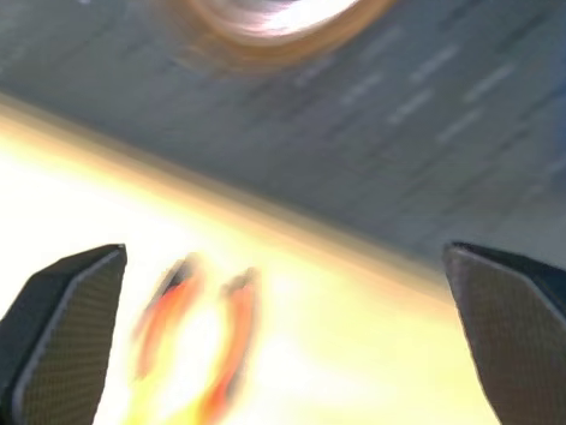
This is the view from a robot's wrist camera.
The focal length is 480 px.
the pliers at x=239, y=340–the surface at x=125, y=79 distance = 6.3 inches
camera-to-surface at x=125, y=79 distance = 10.3 inches
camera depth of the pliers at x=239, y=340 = 10.4 inches
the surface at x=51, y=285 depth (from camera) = 2.9 inches
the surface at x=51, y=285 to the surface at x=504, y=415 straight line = 3.1 inches
